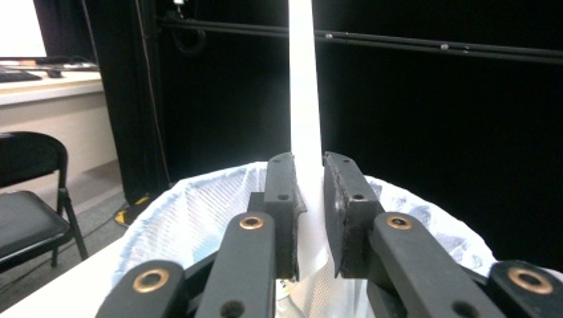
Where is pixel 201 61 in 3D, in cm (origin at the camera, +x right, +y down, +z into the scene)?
(-42.3, -51.4, 151.1)

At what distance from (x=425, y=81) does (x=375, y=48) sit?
0.247 metres

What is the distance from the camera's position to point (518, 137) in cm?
114.3

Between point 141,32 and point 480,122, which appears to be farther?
point 141,32

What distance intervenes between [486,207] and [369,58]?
2.770 ft

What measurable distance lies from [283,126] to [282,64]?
0.998ft

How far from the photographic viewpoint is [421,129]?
1.249 metres

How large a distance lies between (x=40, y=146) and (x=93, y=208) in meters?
1.087

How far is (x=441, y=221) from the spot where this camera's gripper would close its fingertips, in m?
0.167

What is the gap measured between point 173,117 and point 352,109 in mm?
1032

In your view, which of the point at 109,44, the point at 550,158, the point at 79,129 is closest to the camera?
the point at 550,158

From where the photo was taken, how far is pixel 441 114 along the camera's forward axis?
1199 mm

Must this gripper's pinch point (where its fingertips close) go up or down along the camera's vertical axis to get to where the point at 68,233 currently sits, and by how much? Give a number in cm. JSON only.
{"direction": "down", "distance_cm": 24.4}

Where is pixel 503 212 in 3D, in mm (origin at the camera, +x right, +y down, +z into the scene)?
(985, 238, 1267)

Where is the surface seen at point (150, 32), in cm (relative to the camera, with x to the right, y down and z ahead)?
(-64.3, -62.4, 140.7)

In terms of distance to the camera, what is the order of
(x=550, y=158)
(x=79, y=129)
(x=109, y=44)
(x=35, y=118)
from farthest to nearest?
(x=79, y=129) → (x=35, y=118) → (x=109, y=44) → (x=550, y=158)

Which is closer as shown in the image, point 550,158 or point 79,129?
point 550,158

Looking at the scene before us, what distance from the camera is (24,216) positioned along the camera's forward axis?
0.961 meters

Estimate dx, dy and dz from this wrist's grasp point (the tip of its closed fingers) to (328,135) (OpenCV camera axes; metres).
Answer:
(0.218, -0.121, 1.289)

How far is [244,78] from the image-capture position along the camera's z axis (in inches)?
57.38

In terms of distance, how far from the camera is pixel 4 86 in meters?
1.281

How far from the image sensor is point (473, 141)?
119.8cm

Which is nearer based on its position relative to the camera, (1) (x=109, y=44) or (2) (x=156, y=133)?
(1) (x=109, y=44)

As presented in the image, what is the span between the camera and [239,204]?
0.288 m

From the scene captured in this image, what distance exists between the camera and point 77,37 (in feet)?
5.889

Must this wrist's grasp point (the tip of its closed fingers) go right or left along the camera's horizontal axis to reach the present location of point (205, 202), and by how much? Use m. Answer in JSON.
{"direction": "left", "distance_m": 0.078}

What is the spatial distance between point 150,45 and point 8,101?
0.657m
